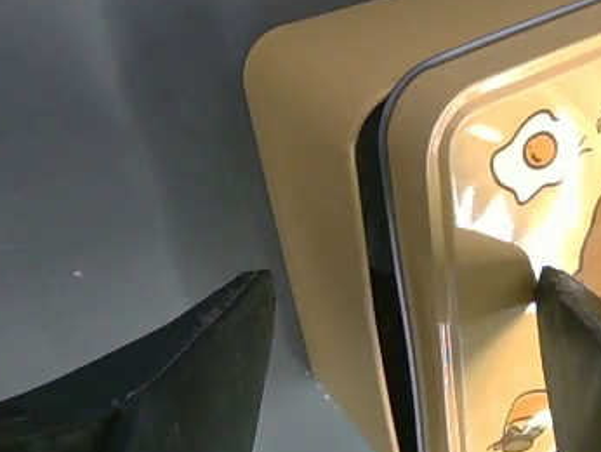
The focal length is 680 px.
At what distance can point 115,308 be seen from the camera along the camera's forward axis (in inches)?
6.77

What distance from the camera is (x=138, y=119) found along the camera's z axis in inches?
6.08

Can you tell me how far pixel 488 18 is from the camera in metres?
0.133

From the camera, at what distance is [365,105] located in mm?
116

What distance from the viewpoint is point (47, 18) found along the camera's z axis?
5.44 inches

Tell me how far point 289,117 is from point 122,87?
0.038 m

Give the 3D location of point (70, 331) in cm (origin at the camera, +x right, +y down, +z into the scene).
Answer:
(-5.4, 2.5, 17.0)

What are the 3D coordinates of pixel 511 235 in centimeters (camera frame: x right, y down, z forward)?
(4.1, 0.2, 12.9)

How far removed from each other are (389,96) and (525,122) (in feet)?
0.087

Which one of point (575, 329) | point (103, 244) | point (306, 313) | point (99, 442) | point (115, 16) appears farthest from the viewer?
point (306, 313)

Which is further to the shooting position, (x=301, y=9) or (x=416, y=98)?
(x=301, y=9)

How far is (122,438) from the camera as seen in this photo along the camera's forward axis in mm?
79

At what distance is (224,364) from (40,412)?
0.130ft

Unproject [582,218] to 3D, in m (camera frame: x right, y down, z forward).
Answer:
(0.061, -0.002, 0.141)

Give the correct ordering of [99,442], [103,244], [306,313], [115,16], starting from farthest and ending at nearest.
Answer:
[306,313] → [103,244] → [115,16] → [99,442]

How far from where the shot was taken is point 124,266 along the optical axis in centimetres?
16.9

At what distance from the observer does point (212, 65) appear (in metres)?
0.156

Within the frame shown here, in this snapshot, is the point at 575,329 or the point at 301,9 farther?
the point at 301,9

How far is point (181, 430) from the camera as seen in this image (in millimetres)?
97

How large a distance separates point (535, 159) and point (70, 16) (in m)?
0.096

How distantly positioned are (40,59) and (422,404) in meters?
0.106

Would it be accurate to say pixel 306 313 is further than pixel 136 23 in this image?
Yes

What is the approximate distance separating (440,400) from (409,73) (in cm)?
6.8
